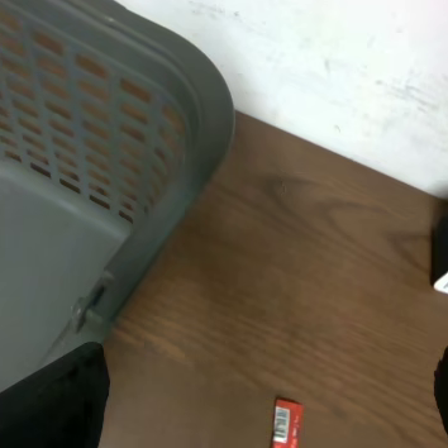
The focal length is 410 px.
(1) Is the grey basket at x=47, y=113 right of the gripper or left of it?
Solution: Left.
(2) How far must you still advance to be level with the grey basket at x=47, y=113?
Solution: 30.9 centimetres.
